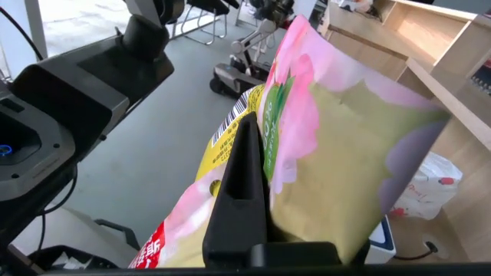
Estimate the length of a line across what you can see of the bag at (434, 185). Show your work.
Real size ≈ 14.8 cm
Edge pixels: (414, 216), (450, 161)
Size in pixels = √((450 - 414)² + (216 - 161)²) = 66 px
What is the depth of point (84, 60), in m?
0.443
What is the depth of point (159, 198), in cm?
138.2
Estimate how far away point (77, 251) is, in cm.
93.7
